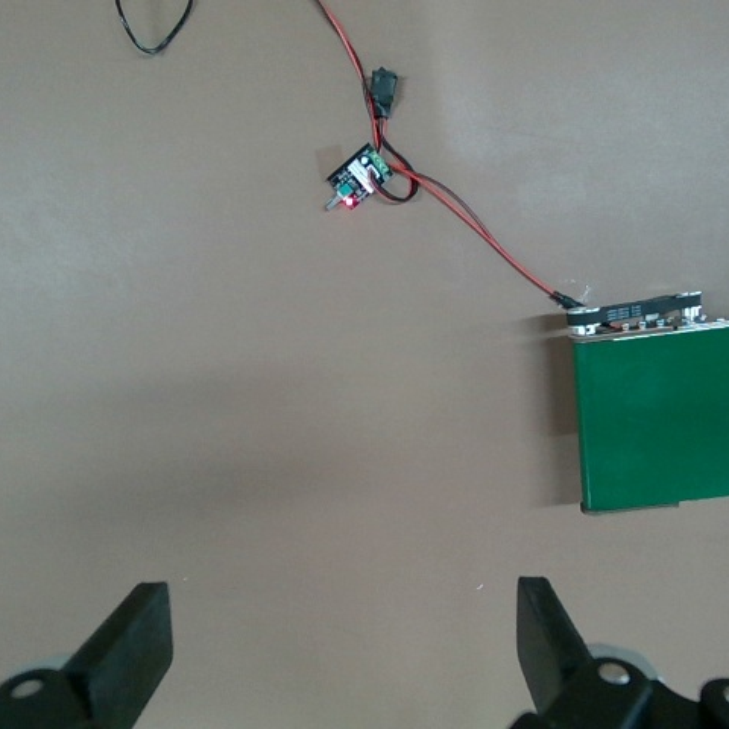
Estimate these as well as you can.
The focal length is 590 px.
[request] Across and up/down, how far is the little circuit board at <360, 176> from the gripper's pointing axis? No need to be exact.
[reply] 1 cm left and 20 cm up
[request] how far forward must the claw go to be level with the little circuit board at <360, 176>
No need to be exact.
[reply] Roughly 37 cm
